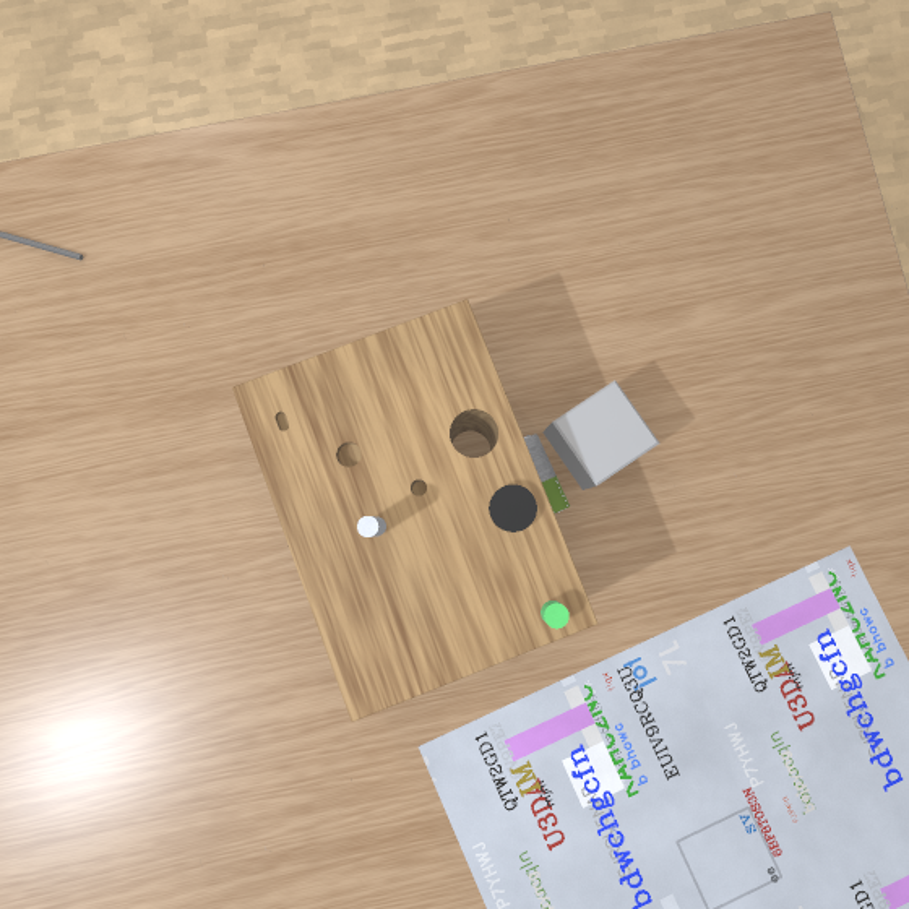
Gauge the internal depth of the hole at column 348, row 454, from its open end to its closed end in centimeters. About 0.7 cm
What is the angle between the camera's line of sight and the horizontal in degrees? About 84 degrees
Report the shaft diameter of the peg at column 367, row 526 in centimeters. About 1.0 cm
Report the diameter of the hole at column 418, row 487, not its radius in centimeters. About 0.9 cm
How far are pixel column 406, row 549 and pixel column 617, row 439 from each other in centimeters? About 13.8 cm
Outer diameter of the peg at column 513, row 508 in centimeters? About 2.4 cm
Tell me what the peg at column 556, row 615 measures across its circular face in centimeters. About 1.2 cm
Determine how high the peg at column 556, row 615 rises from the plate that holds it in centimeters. About 1.3 cm
